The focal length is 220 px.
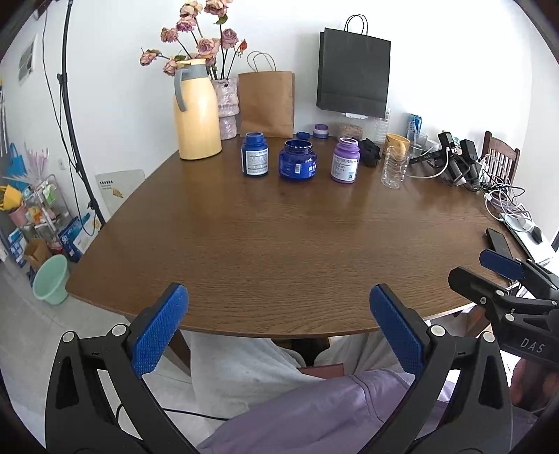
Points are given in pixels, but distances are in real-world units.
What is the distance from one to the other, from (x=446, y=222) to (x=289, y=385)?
0.465 meters

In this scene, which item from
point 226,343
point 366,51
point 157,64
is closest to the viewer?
point 226,343

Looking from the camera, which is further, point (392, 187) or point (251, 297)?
point (392, 187)

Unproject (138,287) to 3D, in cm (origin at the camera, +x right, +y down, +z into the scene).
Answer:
(-19.7, 9.1, 24.9)

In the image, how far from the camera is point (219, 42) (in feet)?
1.579

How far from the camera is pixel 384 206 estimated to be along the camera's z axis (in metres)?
0.420

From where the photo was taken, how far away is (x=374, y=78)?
1.931 feet

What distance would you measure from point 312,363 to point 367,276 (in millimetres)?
520

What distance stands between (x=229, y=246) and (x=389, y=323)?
10.63 inches

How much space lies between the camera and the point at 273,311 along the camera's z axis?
238 millimetres

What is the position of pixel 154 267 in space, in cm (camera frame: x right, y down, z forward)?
(-18.5, 6.7, 28.0)

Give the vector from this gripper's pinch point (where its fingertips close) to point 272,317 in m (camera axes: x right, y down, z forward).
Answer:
(-0.005, 0.075, 0.102)

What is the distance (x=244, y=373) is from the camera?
29.4 cm

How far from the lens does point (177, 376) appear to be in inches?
28.66

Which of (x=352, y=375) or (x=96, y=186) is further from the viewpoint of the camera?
(x=96, y=186)

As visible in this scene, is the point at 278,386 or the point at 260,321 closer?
the point at 260,321

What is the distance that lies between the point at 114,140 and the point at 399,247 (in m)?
1.287

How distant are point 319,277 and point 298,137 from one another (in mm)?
636

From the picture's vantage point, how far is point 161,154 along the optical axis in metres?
0.906

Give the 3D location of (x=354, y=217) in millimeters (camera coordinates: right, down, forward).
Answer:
(144, -11, 387)

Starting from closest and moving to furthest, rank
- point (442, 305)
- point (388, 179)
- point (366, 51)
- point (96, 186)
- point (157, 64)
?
point (442, 305) → point (388, 179) → point (366, 51) → point (157, 64) → point (96, 186)

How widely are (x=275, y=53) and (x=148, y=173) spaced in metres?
0.844

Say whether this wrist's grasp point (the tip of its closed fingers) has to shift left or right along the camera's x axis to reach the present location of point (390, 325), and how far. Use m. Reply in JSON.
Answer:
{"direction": "right", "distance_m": 0.052}

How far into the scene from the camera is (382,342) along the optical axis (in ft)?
1.106

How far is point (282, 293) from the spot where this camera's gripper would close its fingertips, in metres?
0.140

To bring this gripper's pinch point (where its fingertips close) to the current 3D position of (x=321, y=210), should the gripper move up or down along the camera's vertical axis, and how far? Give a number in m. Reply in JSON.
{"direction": "up", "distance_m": 0.059}

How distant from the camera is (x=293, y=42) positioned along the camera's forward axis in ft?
1.987
